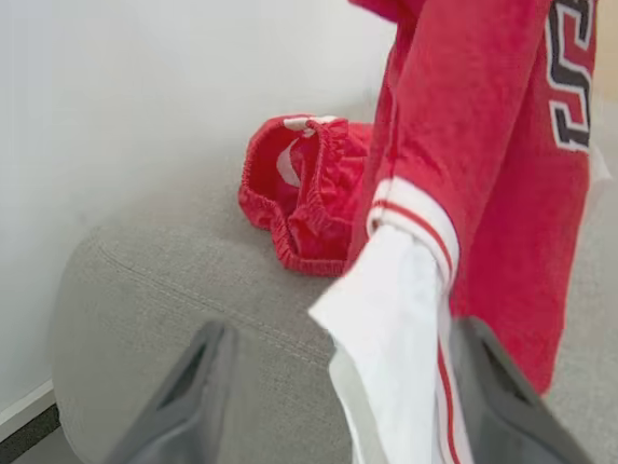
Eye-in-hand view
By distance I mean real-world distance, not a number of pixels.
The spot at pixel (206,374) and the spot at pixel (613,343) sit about 34.8cm from each other.
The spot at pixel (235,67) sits 73.3cm from the camera.
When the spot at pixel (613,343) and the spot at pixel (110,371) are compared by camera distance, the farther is the spot at pixel (110,371).
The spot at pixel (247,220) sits 42.9cm from the camera.
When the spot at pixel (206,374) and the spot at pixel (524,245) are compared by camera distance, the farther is the spot at pixel (524,245).
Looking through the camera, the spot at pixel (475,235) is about 22.2cm away.
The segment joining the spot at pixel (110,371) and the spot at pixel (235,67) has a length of 46.7cm.
